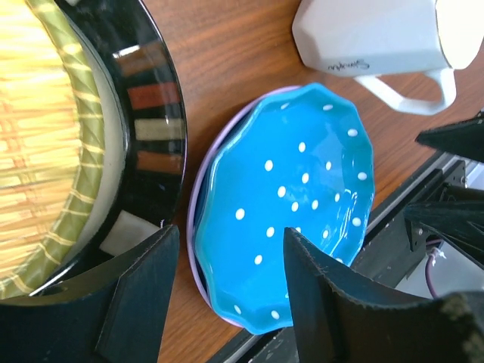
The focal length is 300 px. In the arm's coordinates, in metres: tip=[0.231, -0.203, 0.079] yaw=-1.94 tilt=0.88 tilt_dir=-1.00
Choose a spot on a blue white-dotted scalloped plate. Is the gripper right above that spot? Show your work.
Blue white-dotted scalloped plate: at (295, 168)
Where the gripper would land: (198, 216)
Gap right in the image ≈ 0.094 m
Gap up in the image ≈ 0.021 m
Image right, in the arm's axes = (cos(yaw), sin(yaw)) = (cos(-1.94), sin(-1.94)) = (-0.361, -0.933)
Image up, in the arm's axes = (-sin(yaw), cos(yaw)) = (0.933, -0.361)
Move = gap right × image right + gap up × image up = 0.094 × (-0.361, -0.933) + 0.021 × (0.933, -0.361) = (-0.014, -0.095) m
New position = tip + move = (0.231, -0.203) + (-0.014, -0.095) = (0.217, -0.298) m
Distance to move = √((-0.014)² + (-0.095)²) = 0.096 m
Lined up (within 0.02 m)? 0.096 ≥ 0.02, so no
